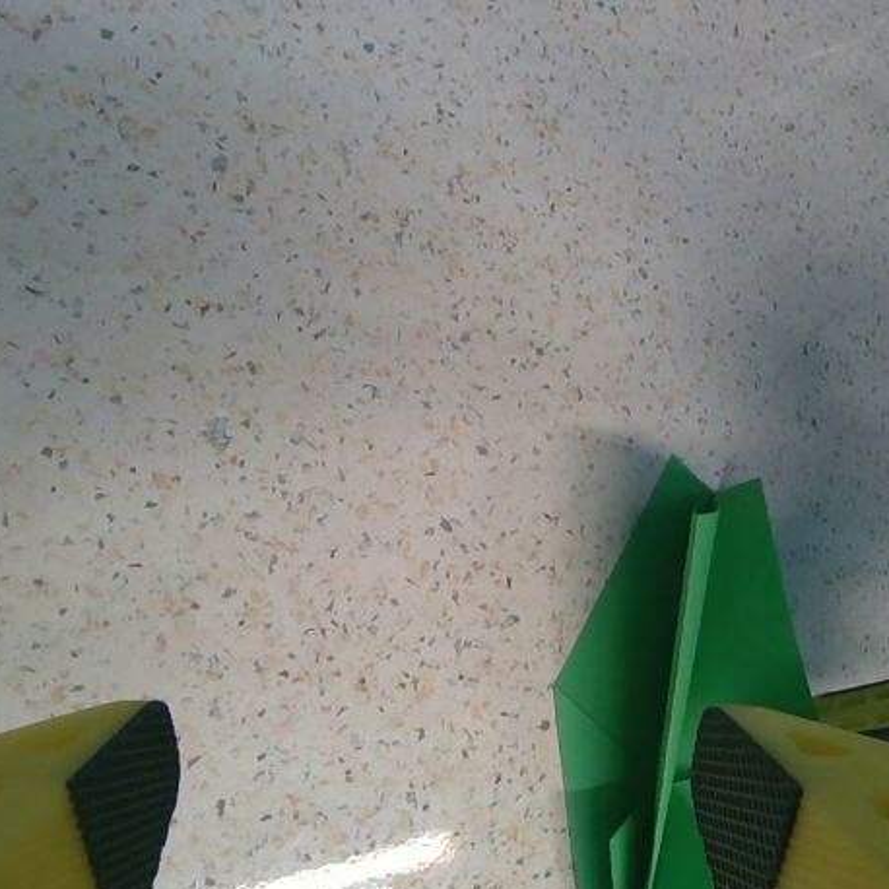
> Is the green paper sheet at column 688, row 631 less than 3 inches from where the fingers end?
no
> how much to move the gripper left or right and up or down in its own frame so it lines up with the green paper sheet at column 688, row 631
3.2 inches right, 3.3 inches down
